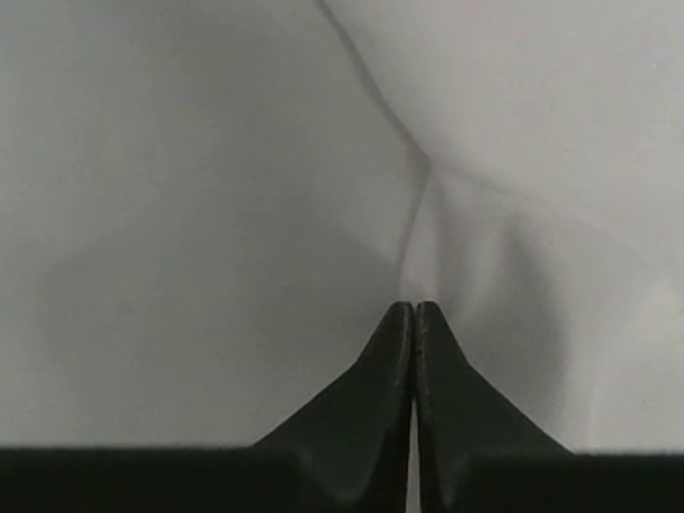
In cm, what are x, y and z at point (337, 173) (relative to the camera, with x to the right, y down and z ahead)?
(-0.1, -1.5, 14.2)

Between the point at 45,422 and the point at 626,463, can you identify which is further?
the point at 45,422

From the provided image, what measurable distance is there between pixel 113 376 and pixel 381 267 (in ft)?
0.18

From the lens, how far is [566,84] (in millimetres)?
141

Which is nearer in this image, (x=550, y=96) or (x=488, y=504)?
(x=488, y=504)

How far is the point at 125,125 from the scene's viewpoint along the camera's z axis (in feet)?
0.44

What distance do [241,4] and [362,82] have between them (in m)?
0.03

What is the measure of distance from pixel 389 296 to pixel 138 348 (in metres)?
0.05

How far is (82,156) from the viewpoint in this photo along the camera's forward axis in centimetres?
13.4

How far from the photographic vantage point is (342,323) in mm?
152

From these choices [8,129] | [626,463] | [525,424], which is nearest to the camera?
[626,463]

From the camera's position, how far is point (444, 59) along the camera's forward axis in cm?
13.7

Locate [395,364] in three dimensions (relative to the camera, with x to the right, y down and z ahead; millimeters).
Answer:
(8, 15, 110)

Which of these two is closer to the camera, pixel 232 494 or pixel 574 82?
pixel 232 494

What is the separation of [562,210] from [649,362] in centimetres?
4.3

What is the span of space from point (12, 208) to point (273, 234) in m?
0.04

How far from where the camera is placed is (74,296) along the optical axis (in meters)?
0.14

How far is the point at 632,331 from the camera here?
16.0 cm

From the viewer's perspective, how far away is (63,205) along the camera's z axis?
137 millimetres

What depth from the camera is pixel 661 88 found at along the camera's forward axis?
14.4 cm

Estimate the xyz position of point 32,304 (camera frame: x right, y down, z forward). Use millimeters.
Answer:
(-55, 8, 142)

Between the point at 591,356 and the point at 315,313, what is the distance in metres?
0.06

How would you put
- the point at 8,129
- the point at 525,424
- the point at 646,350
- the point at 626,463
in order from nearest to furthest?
1. the point at 626,463
2. the point at 525,424
3. the point at 8,129
4. the point at 646,350
